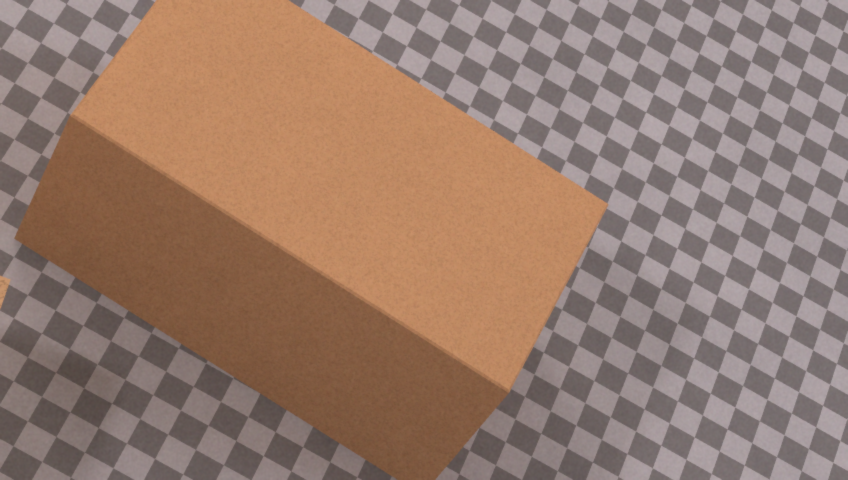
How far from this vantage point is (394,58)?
3.575 feet

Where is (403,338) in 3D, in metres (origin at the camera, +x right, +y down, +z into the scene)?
(-0.007, 0.036, 0.915)

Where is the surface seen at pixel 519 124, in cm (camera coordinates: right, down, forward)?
(4.2, -5.0, 109.6)

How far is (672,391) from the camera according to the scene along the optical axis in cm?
105.3

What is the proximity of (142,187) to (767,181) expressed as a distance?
337 millimetres

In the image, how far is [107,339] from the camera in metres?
0.967

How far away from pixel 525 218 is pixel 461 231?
29mm

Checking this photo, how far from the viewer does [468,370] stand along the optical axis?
91.2 centimetres

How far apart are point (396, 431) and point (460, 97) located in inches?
7.57

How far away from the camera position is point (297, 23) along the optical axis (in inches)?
37.88

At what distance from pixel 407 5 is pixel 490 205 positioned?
0.603 ft

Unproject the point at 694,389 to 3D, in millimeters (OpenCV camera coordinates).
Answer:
(114, 63, 1057)

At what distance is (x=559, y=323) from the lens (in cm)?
104.9

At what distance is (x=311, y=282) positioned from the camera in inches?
35.97

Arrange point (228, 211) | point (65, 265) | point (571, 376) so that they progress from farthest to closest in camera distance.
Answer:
1. point (571, 376)
2. point (65, 265)
3. point (228, 211)

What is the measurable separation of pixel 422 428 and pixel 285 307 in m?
0.071

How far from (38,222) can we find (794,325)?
13.41 inches

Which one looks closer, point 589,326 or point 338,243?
point 338,243

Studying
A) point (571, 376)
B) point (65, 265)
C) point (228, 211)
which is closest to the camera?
point (228, 211)

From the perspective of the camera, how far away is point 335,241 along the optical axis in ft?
3.007

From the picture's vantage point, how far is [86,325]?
0.966m

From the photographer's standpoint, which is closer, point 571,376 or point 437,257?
point 437,257

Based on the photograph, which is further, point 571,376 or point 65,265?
point 571,376
